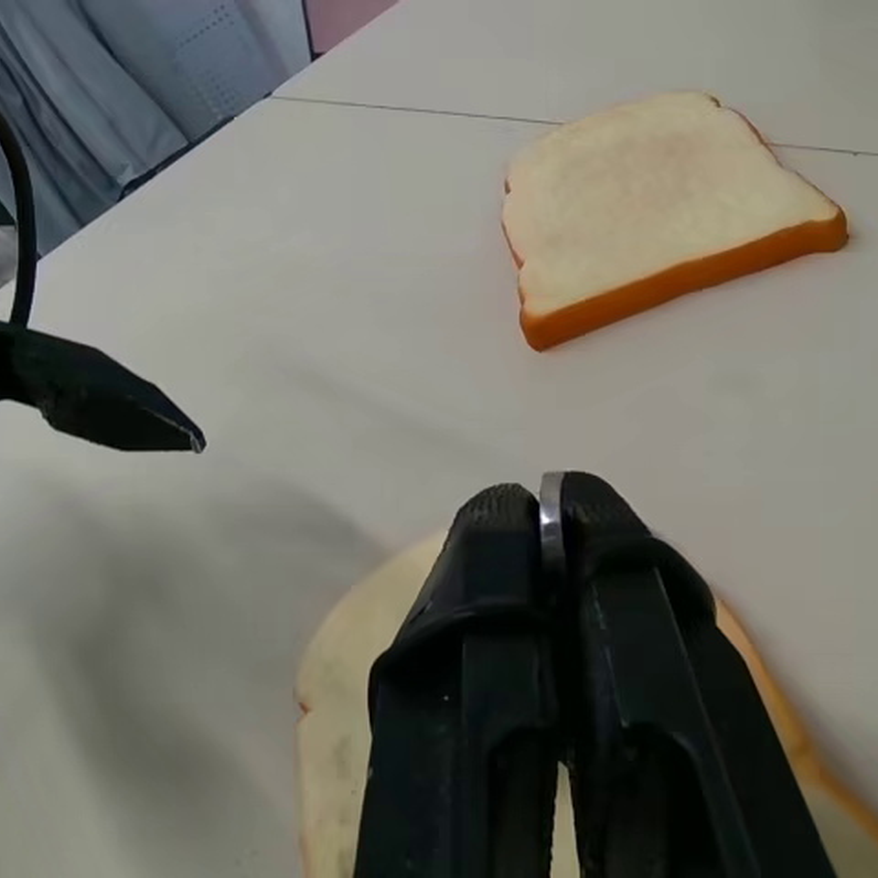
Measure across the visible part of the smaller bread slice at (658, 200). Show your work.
True span ≈ 9.8 cm
Edges: (513, 250), (776, 161)
Apparent span = √((776 − 513)² + (250 − 161)²) = 278 px
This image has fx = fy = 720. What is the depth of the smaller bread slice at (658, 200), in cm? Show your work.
Distance = focal length × true span ÷ apparent span = 720 × 9.8 ÷ 278 = 25.4 cm
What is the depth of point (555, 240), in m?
0.273
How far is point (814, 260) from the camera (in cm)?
23.3
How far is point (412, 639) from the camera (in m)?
0.065
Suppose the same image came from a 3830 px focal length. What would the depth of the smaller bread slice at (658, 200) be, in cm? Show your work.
Distance = focal length × true span ÷ apparent span = 3830 × 9.8 ÷ 278 = 135.0 cm
